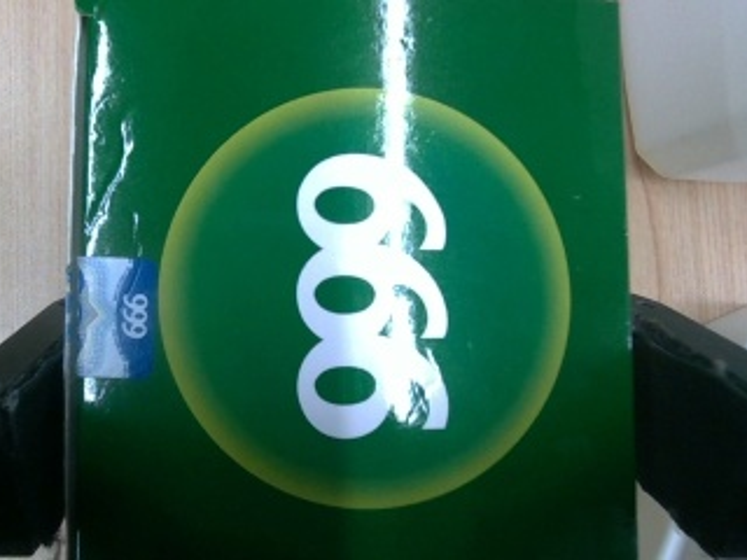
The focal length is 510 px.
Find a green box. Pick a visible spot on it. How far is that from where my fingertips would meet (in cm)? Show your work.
Where the fingertips would meet: at (346, 318), depth: about 11.2 cm
Green box: at (351, 353), depth: about 6.5 cm
Ahead = object depth - fingertip depth = 6.5 - 11.2 = -4.7 cm
Right of the fingertips: about -0.3 cm
Down from the fingertips: about 0.1 cm
Distance = sqrt(ahead^2 + right^2 + down^2) = sqrt((-4.7)^2 + (-0.3)^2 + 0.1^2) = 4.7 cm
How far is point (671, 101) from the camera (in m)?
0.130
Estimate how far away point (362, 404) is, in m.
0.065
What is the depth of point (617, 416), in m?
0.063
